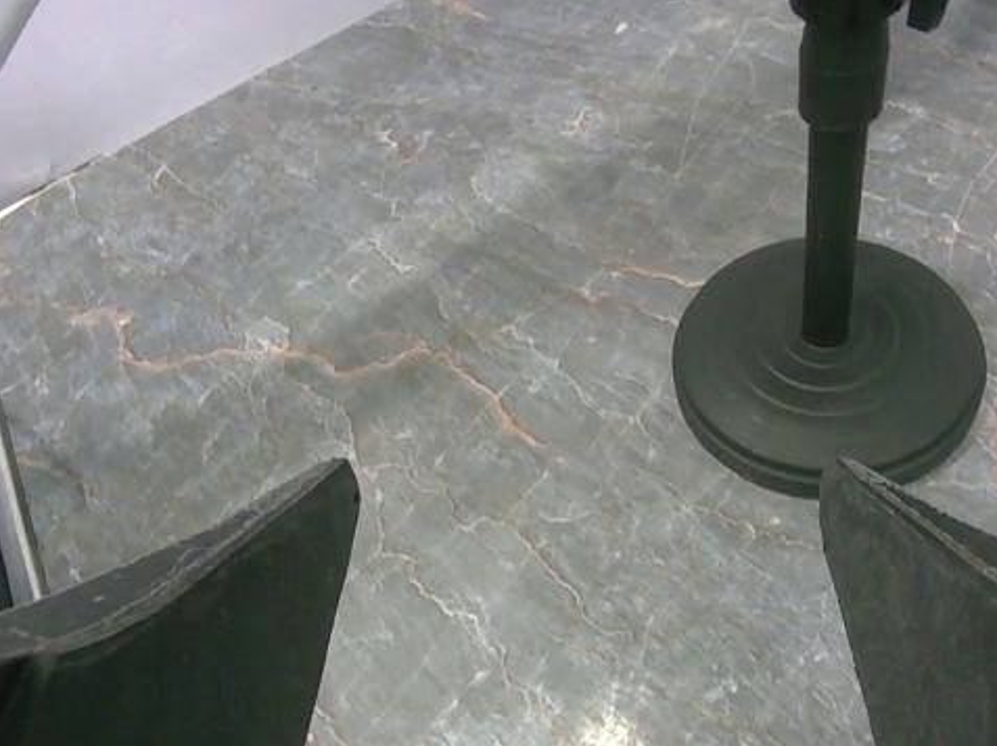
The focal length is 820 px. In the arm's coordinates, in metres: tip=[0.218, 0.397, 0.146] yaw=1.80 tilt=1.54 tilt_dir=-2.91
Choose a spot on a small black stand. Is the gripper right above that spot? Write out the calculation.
Small black stand: pixel (826, 345)
Spot straight below the gripper: (661, 699)
Error right in the image ~ 0.068 m
Error up in the image ~ 0.111 m
Image right, in the arm's axes = (cos(yaw), sin(yaw)) = (cos(1.80), sin(1.80)) = (-0.227, 0.974)
Image up, in the arm's axes = (-sin(yaw), cos(yaw)) = (-0.974, -0.227)
Move = error right * image right + error up * image up = 0.068 * (-0.227, 0.974) + 0.111 * (-0.974, -0.227) = (-0.124, 0.041) m
New position = tip + move = (0.218, 0.397) + (-0.124, 0.041) = (0.094, 0.438) m
Length of the move = sqrt((-0.124)**2 + 0.041**2) = 0.131 m
Lined up (within 0.02 m)? 0.131 >= 0.02, so no
